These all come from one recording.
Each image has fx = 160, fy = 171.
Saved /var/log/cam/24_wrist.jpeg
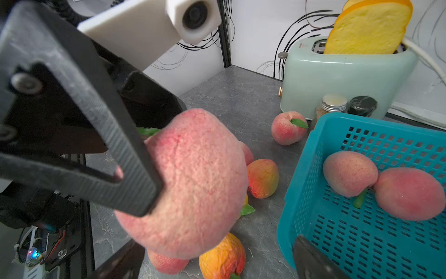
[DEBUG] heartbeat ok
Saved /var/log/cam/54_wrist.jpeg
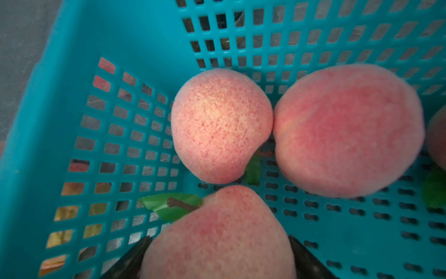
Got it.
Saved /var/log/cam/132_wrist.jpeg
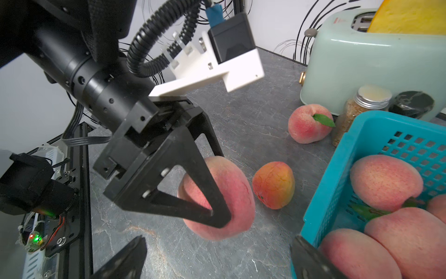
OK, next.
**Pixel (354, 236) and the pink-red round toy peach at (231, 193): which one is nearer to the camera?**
the pink-red round toy peach at (231, 193)

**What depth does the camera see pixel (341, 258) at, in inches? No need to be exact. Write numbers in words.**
seven inches

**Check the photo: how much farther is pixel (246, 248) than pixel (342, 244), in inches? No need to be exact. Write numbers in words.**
three inches

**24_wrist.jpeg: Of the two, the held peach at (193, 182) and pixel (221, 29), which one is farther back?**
pixel (221, 29)

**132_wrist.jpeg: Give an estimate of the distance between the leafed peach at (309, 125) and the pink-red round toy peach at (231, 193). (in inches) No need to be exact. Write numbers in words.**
nine inches

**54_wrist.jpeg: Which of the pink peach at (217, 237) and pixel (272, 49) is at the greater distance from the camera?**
pixel (272, 49)

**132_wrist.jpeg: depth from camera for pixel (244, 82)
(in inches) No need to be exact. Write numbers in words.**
five inches

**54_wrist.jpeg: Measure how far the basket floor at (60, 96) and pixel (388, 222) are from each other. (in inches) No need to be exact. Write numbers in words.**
eight inches

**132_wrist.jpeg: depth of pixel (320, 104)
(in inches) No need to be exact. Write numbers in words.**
fourteen inches

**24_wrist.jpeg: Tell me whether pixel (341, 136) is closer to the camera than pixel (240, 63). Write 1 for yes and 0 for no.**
1

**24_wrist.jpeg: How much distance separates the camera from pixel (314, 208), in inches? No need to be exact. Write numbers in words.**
eleven inches

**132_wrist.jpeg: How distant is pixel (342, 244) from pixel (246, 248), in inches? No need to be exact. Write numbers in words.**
five inches

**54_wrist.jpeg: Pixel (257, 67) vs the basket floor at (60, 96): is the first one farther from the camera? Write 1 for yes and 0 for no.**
1

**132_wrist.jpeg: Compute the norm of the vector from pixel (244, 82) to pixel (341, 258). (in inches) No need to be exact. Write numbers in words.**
eight inches

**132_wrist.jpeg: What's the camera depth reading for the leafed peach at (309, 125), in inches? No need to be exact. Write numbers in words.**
twelve inches

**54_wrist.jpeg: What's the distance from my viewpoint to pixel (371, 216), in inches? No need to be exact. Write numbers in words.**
four inches

